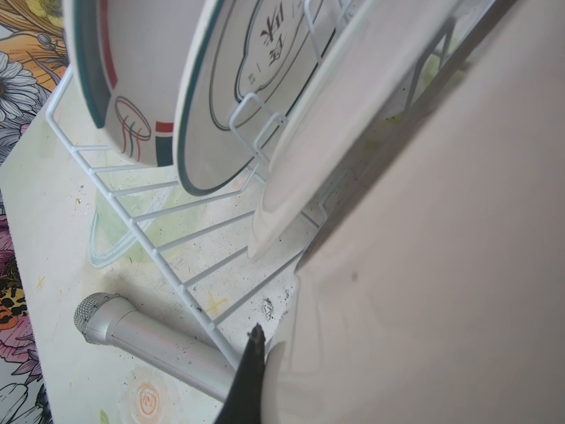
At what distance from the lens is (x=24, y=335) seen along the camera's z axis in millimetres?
393

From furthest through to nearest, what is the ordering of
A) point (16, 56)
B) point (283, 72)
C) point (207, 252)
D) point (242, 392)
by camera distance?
point (16, 56)
point (207, 252)
point (283, 72)
point (242, 392)

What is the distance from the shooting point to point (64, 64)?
0.38m

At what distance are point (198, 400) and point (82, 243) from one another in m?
0.25

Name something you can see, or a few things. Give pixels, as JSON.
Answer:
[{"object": "spotted plate", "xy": [459, 257]}]

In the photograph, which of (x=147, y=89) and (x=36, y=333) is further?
(x=36, y=333)

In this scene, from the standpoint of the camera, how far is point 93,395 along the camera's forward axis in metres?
0.30

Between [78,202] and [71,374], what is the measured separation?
0.22 m

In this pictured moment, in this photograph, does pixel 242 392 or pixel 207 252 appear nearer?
pixel 242 392

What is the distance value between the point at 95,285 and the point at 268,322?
25.3cm

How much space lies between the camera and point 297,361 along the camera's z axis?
79 mm

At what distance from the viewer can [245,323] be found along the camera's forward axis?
0.23 meters

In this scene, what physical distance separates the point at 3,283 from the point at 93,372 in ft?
0.90

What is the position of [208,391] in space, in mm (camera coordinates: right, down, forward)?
(-65, 146, 210)

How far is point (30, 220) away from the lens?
0.38 meters

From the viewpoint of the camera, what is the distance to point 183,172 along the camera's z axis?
0.10 metres

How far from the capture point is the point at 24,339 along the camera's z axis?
391 millimetres

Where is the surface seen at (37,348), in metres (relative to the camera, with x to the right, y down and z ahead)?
(-0.365, 0.190, 0.350)
